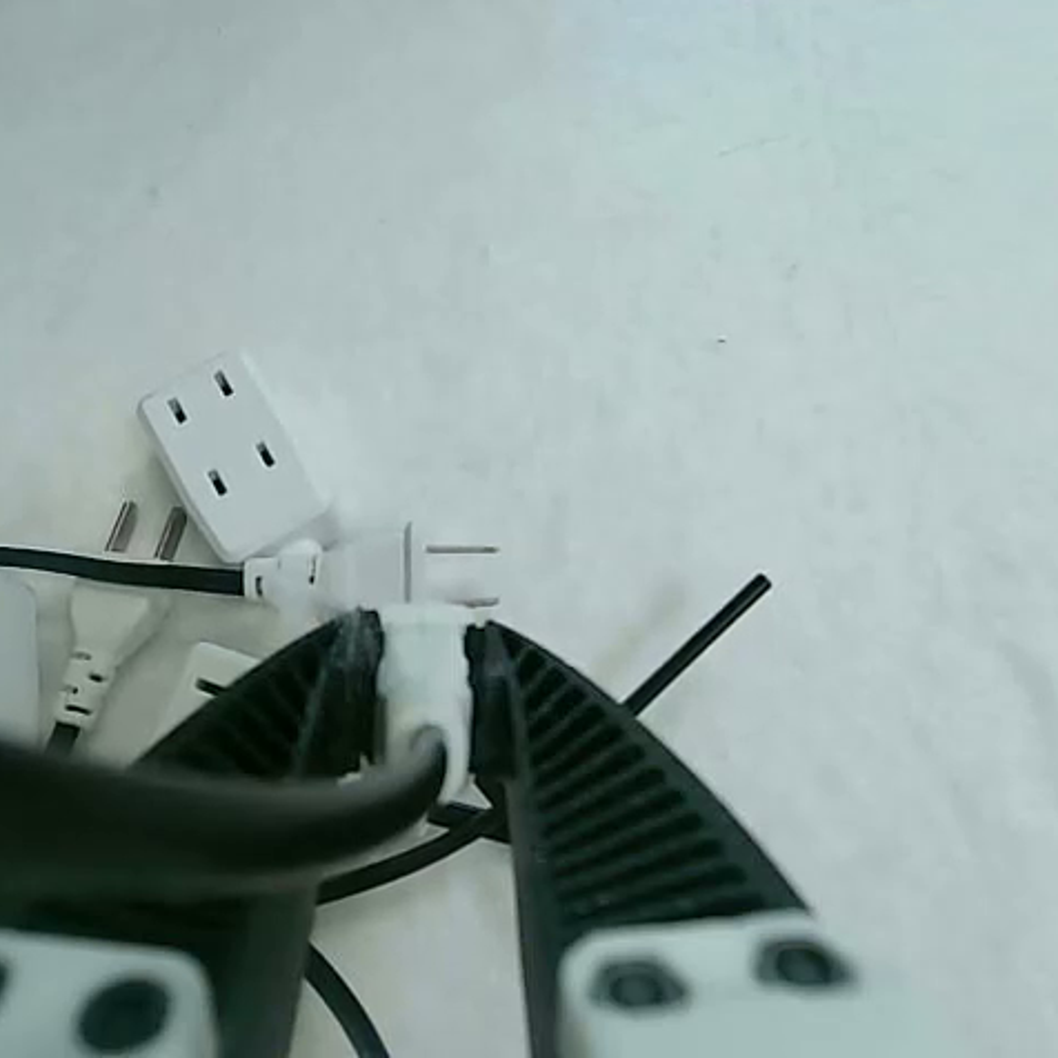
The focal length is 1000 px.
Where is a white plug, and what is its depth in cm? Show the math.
Position in the image: (230, 456)
Opposite edges: (178, 490), (282, 430)
Size in pixels = sqrt((282 - 178)^2 + (490 - 430)^2) = 120 px
Real size ≈ 2.7 cm
Distance from the camera = focal length * real size / size in pixels = 1000 * 2.7 / 120 = 22.5 cm
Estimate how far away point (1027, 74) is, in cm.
27.1
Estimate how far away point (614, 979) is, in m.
0.076
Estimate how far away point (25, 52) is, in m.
0.332
